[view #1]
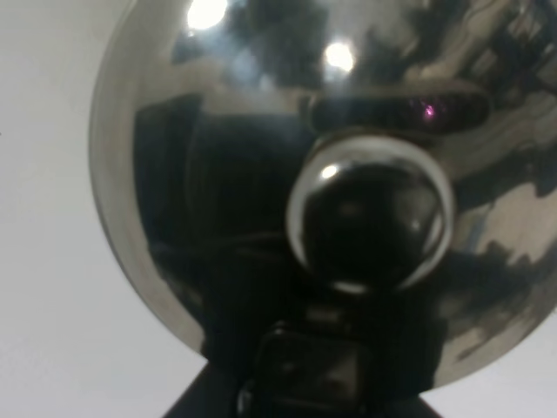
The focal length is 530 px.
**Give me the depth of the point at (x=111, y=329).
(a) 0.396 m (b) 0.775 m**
a

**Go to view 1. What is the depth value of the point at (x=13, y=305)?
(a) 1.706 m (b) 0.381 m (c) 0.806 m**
b

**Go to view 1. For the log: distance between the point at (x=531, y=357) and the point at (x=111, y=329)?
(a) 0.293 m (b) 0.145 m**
a

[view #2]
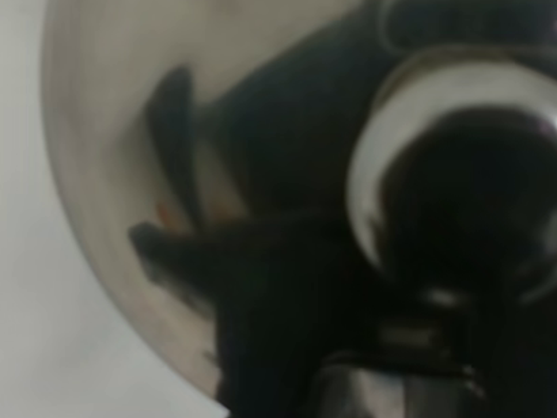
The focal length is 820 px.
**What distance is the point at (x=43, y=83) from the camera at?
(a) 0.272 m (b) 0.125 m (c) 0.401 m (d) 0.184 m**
d

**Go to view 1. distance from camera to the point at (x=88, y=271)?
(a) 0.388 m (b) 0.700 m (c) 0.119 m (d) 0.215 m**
a

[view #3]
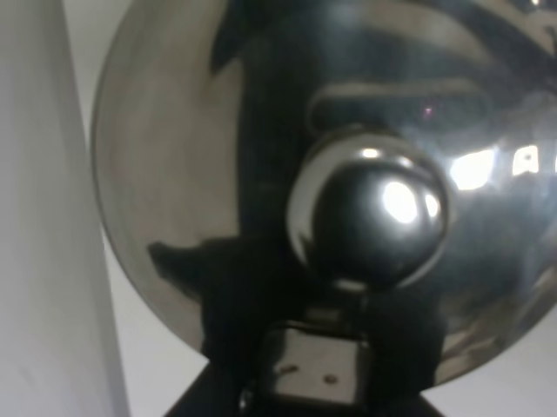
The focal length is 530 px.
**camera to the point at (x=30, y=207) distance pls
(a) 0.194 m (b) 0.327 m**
b

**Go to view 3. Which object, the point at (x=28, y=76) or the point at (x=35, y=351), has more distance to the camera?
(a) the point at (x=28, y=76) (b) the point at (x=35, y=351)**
b

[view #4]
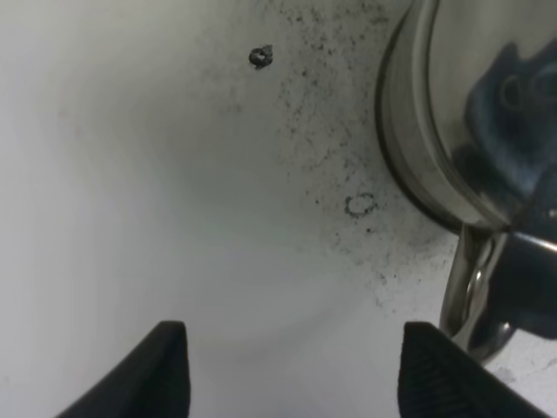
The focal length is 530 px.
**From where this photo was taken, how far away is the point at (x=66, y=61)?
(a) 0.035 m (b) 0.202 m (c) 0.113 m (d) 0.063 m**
b

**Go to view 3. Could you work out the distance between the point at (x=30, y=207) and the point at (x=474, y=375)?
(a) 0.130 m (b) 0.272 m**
b

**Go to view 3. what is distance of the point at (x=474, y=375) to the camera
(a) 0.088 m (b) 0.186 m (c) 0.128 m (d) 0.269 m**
d

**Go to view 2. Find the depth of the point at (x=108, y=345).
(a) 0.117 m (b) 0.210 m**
b

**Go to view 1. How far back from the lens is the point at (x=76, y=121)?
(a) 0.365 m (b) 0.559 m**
a

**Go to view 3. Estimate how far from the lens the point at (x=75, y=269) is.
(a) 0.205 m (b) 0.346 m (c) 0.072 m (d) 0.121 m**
b

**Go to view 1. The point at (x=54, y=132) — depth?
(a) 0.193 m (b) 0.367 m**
b

